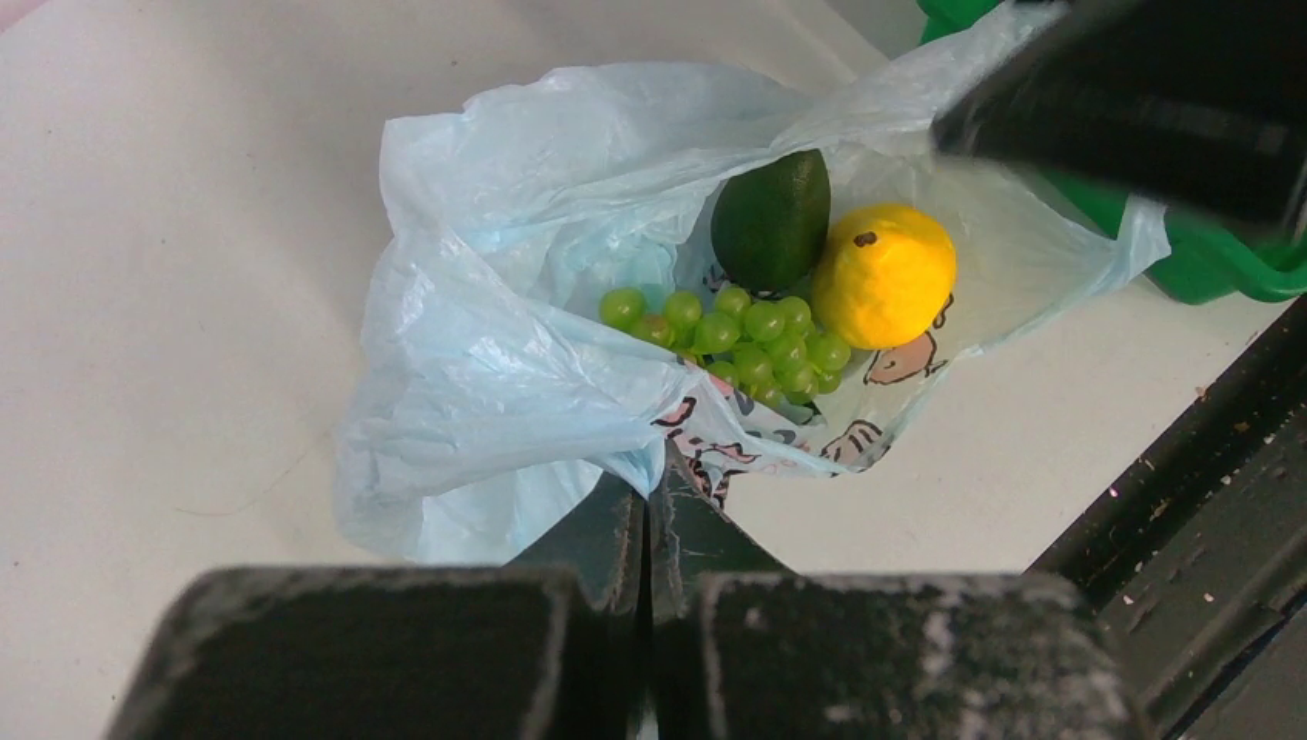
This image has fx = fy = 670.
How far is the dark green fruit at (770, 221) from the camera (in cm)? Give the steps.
Physical size ≈ 5.6 cm
Opposite edges: (712, 221), (828, 221)
Apparent size = 828 - 712 = 116 px
Distance = focal length * physical size / apparent size = 670 * 5.6 / 116 = 32.3 cm
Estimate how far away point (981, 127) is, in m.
0.157
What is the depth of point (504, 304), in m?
0.171
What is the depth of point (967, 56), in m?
0.230
